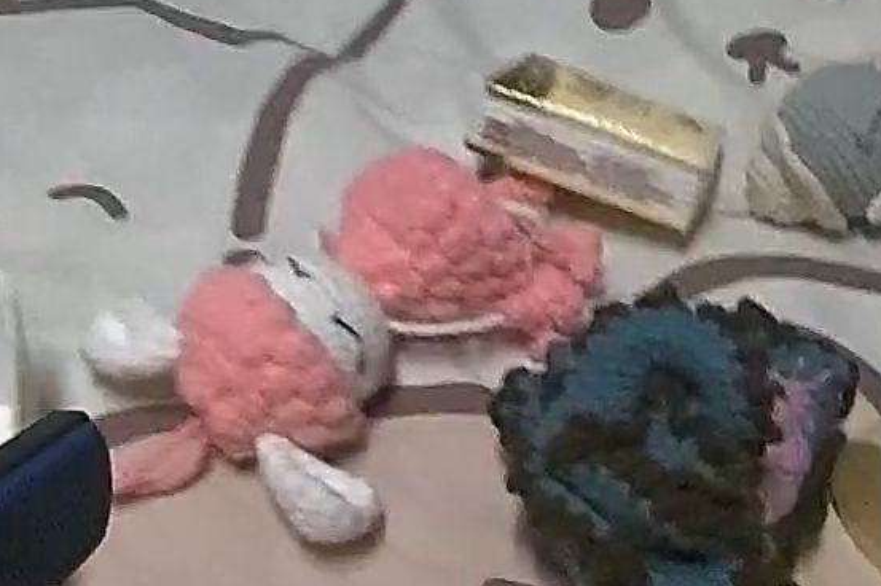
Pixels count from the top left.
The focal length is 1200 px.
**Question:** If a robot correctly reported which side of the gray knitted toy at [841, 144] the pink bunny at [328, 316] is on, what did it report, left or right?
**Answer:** Left

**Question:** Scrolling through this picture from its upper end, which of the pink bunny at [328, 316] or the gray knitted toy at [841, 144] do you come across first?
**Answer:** The gray knitted toy

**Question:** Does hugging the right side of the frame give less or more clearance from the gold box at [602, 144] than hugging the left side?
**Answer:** Less

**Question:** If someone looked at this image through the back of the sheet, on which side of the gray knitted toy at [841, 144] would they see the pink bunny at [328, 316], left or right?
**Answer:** Right

